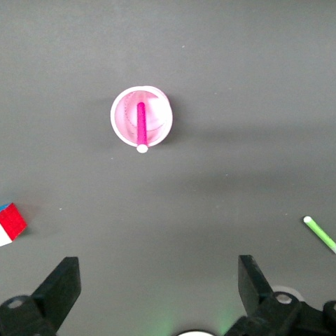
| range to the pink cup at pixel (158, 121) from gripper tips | 0.365 metres |
